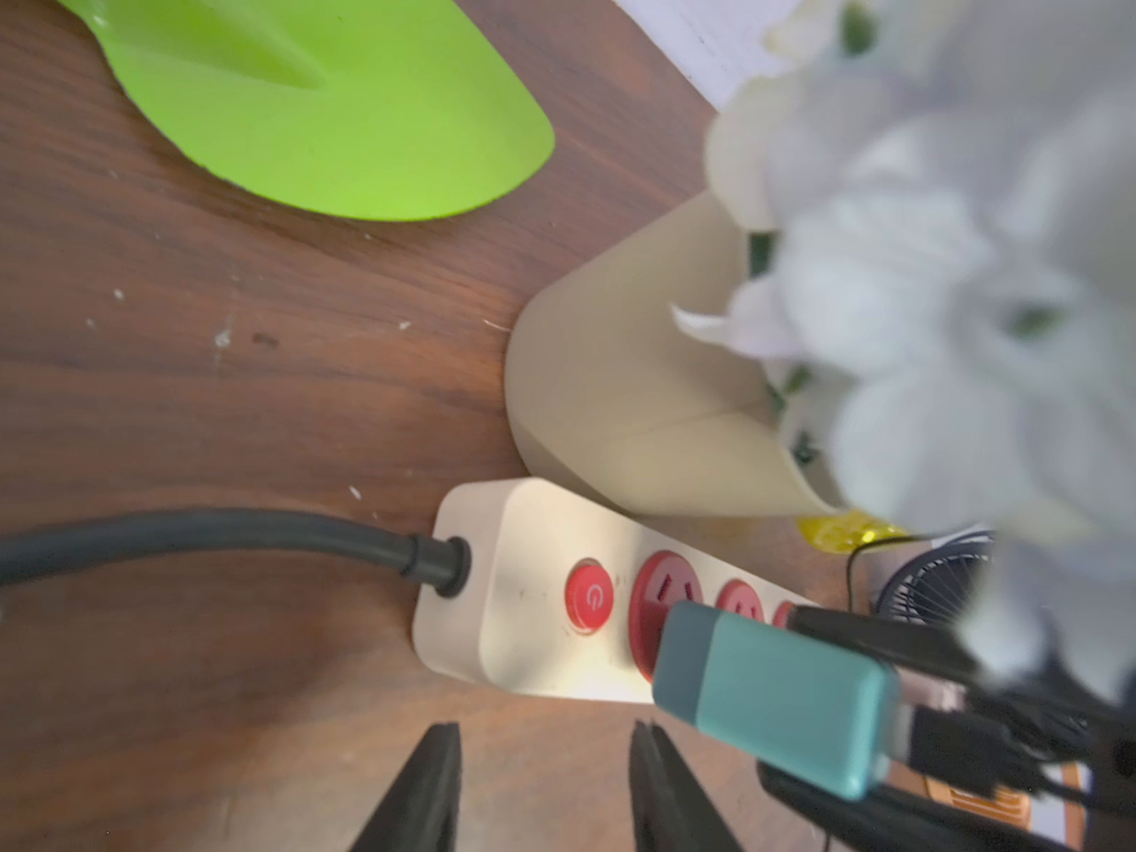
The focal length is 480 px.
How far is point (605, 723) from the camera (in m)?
0.170
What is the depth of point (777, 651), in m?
0.116
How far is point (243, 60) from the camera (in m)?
0.107
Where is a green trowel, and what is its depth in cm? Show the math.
Location: (353, 108)
Edges: (141, 110), (541, 110)
Size in pixels = 541 - 141 = 400 px
True size ~ 11.2 cm
Depth = focal length * true size / size in pixels = 480 * 11.2 / 400 = 13.4 cm
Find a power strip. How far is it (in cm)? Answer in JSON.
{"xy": [552, 623], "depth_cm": 11.3}
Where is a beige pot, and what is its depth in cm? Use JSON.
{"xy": [642, 421], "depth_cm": 11.8}
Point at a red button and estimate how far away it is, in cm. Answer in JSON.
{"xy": [591, 583], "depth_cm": 12.0}
